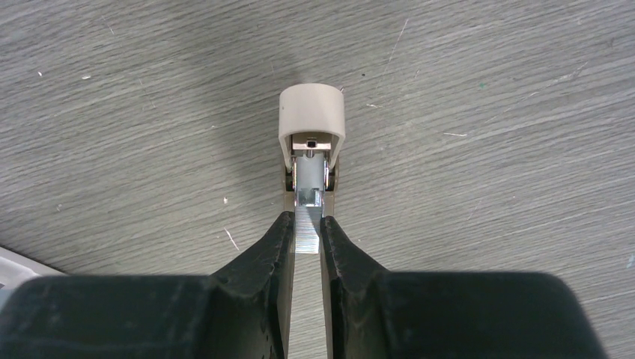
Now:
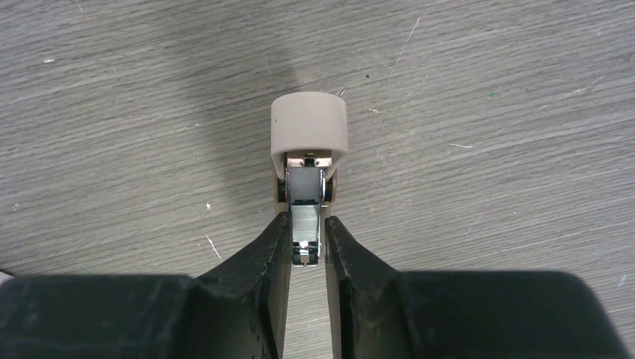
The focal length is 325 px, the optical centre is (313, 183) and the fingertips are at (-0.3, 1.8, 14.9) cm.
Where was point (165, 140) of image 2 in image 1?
[186, 142]
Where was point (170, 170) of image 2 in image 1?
[190, 168]
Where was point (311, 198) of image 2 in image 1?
[316, 186]
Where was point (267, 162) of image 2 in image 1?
[277, 158]
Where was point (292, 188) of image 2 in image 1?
[298, 176]
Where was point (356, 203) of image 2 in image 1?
[361, 193]
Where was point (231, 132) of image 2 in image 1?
[243, 132]
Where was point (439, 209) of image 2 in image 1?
[439, 195]
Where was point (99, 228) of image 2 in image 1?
[129, 224]
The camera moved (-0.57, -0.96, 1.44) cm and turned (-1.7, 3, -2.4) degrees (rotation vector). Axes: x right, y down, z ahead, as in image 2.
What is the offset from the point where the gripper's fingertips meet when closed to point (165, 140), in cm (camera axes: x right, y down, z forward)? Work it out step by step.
In image 1: (186, 142)
Lens distortion: small
Corrected for the turn = (186, 142) rotated by (1.7, -3, 2.4) degrees = (167, 125)
Disparity in y = 125 - 140 = -15 px
Pixels from centre = 125 - 183 = -58 px
Depth = (focal length × move down - pixels from centre × move ahead) / disparity = (325 × (-0.96) - (-58) × 1.44) / (-15) = (-312 - (-83.52)) / (-15) = -228.48 / (-15) = 15.2 cm
Right of the camera = (x - centre x) × depth / focal length = (165 - 313) × 15.2 / 325 = -6.9 cm
Down from the camera = (y - centre y) × depth / focal length = (140 - 183) × 15.2 / 325 = -2.0 cm
Offset = (right, down, depth) - fingertips = (-6.9, -2.0, 15.2) - (-0.3, 1.8, 14.9) = (-6.6, -3.8, 0.3) cm
Between the fingers? no
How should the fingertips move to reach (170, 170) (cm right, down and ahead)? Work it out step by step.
In image 1: (190, 168)
Lens distortion: small
Corrected for the turn = (190, 168) rotated by (1.7, -3, 2.4) degrees = (171, 152)
Disparity in y = 152 - 170 = -18 px
Pixels from centre = 152 - 183 = -31 px
Depth = (focal length × move down - pixels from centre × move ahead) / disparity = (325 × (-0.96) - (-31) × 1.44) / (-18) = (-312 - (-44.64)) / (-18) = -267.36 / (-18) = 14.9 cm
Right of the camera = (x - centre x) × depth / focal length = (170 - 313) × 14.9 / 325 = -6.6 cm
Down from the camera = (y - centre y) × depth / focal length = (170 - 183) × 14.9 / 325 = -0.6 cm
Offset = (right, down, depth) - fingertips = (-6.6, -0.6, 14.9) - (-0.3, 1.8, 14.9) = (-6.3, -2.4, 0.0) cm
Between the fingers? no
